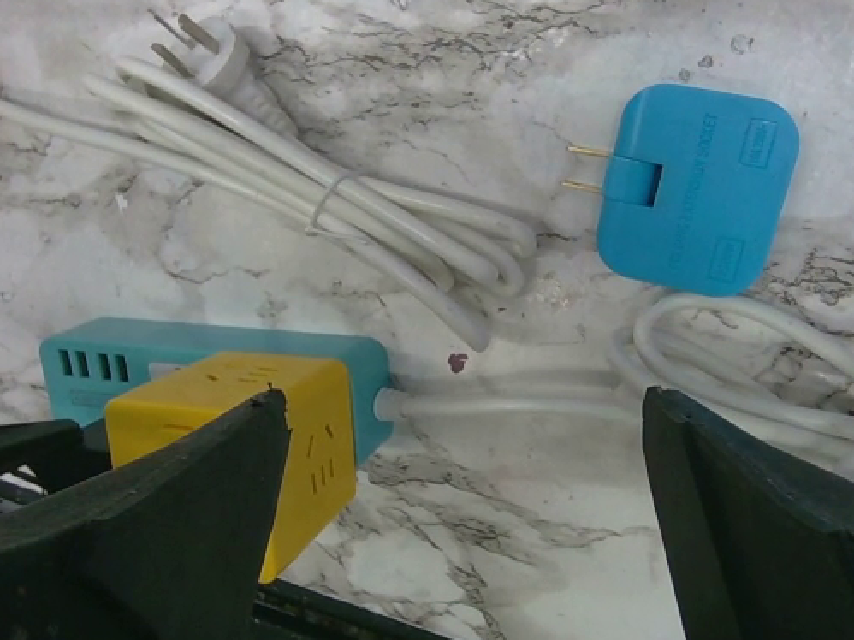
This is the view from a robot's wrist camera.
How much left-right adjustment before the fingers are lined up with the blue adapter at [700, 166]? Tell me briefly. 7.3 centimeters right.
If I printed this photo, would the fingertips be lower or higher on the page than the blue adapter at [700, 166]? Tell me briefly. In the photo, the fingertips appear lower than the blue adapter at [700, 166].
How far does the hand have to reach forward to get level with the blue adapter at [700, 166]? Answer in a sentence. I'd say 9.4 centimeters.
